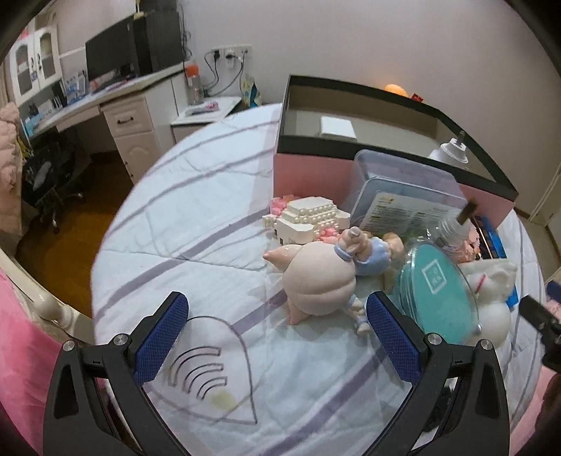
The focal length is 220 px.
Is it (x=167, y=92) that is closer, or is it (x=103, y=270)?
(x=103, y=270)

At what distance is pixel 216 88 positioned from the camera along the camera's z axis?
108.5cm

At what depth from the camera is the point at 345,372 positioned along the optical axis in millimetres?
91

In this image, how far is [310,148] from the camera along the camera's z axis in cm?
13.6

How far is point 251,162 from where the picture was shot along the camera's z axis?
0.663ft

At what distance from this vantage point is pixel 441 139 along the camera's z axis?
26.8 cm

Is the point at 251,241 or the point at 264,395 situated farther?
the point at 251,241

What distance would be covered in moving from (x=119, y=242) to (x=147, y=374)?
11.8cm

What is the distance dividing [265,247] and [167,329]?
0.262 feet

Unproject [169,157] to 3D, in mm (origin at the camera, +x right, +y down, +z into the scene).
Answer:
(-119, -83, 214)

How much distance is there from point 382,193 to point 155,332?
5.39 inches

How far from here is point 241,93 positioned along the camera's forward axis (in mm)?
1112

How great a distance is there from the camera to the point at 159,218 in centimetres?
15.4

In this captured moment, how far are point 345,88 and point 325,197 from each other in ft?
0.785

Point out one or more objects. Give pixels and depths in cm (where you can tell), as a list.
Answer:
- clear plastic tub (403, 182)
- monitor (105, 52)
- striped bed sheet (196, 196): 17.0 cm
- teal round disc (438, 284): 9.2 cm
- white brick model (309, 218): 12.6 cm
- pale pink pig figurine (315, 276): 9.7 cm

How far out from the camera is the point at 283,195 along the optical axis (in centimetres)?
16.7

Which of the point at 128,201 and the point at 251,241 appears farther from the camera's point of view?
the point at 128,201

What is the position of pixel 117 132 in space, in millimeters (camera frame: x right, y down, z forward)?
(-793, -494, 791)
